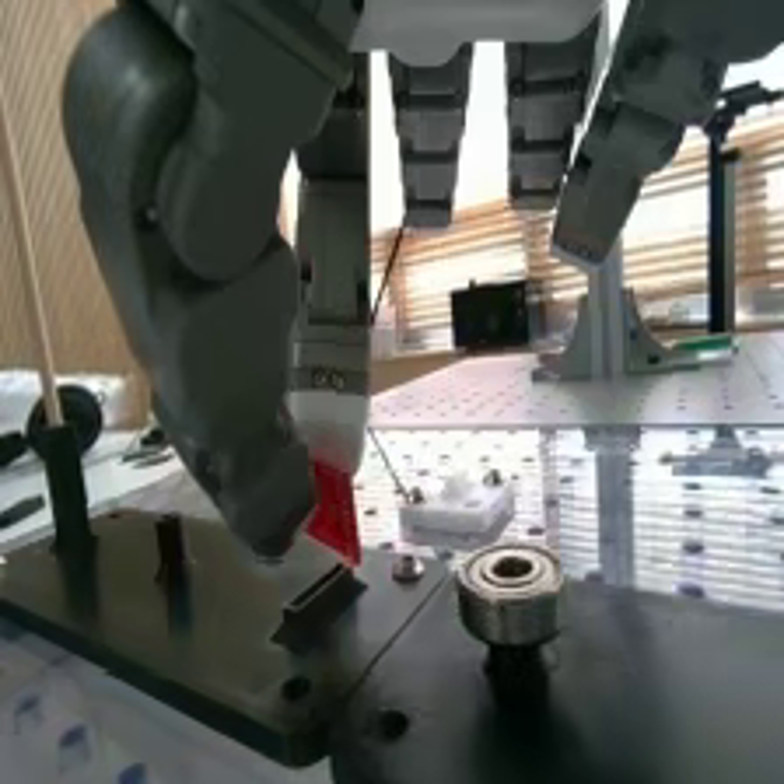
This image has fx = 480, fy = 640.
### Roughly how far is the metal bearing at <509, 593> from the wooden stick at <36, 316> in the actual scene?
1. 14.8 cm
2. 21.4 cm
2

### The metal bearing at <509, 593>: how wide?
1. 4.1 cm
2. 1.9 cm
2

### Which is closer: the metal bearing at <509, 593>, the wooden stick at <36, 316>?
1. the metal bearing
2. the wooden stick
1

